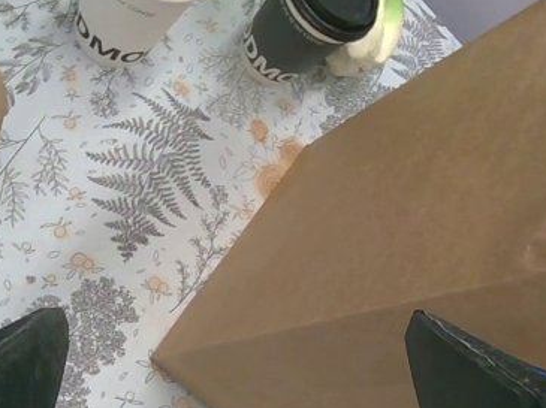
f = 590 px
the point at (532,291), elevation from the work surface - 31cm
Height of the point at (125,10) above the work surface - 8cm
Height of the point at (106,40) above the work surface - 4cm
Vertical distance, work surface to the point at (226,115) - 0cm
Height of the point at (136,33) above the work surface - 6cm
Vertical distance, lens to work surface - 42cm
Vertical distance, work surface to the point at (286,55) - 5cm
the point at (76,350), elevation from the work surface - 0cm
